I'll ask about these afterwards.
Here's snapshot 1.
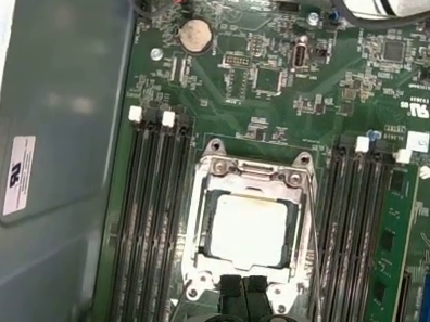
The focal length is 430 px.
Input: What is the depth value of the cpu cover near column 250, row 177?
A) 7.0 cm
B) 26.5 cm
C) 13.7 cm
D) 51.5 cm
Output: B
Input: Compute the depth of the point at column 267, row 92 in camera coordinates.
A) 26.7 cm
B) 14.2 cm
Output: A
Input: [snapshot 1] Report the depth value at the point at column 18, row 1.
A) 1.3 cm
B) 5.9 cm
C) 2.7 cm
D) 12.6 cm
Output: D
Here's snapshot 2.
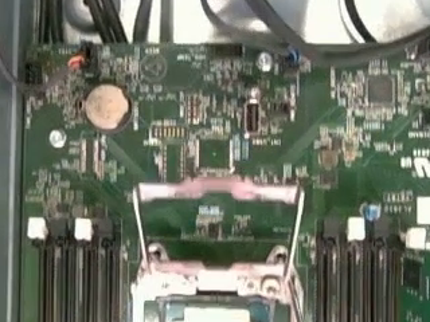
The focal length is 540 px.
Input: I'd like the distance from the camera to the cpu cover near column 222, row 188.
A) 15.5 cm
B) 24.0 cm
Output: B
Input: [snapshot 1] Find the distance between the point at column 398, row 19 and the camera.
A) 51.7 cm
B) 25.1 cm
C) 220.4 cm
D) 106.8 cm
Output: B
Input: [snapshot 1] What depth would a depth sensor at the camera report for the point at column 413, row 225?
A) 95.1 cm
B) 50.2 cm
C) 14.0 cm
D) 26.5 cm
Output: D
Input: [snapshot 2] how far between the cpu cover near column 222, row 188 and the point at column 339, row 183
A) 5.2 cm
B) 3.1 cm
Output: A
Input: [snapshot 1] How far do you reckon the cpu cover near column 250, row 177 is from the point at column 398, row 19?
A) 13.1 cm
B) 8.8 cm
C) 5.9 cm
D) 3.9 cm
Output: A
